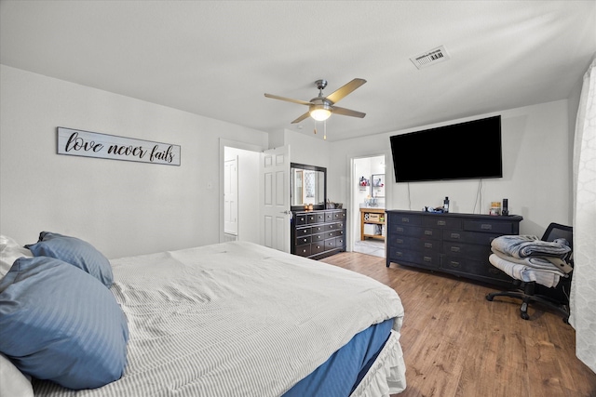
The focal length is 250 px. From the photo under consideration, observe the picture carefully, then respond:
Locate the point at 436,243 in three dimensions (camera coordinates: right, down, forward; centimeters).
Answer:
(210, 68, 376)

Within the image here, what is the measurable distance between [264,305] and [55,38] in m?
2.63

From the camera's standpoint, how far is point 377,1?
157cm

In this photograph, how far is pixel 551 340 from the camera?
6.97 feet

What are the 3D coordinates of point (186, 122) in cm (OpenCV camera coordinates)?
(-164, -113, 366)

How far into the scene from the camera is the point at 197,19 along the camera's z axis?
1.75 metres

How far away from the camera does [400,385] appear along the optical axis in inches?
58.2

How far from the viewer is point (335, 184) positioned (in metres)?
5.56

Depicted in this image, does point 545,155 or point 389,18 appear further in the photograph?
point 545,155

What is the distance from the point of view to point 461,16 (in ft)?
5.57

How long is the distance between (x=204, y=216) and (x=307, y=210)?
1.97 metres

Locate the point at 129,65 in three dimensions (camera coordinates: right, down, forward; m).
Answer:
(-1.60, -1.27, 2.36)

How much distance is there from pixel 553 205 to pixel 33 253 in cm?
508

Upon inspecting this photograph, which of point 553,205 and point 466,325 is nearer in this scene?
point 466,325

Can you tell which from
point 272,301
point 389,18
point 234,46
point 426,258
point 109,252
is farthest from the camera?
point 426,258

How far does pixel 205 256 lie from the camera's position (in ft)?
7.37

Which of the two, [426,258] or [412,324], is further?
[426,258]

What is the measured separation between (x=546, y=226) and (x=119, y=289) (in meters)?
4.70

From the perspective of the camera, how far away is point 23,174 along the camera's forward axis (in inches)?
98.1

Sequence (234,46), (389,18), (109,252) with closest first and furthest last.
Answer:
(389,18) → (234,46) → (109,252)

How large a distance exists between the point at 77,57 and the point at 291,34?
77.1 inches

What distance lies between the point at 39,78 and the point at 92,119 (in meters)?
0.53

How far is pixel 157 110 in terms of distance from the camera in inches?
133
